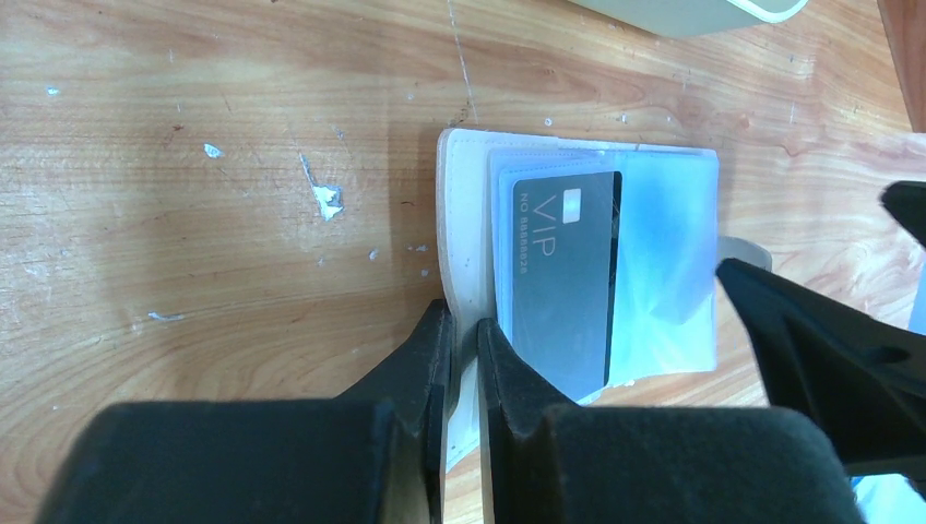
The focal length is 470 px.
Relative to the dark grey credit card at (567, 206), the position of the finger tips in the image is lower.
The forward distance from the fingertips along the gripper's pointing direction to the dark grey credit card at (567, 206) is 4 centimeters.
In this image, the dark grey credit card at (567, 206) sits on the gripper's right.
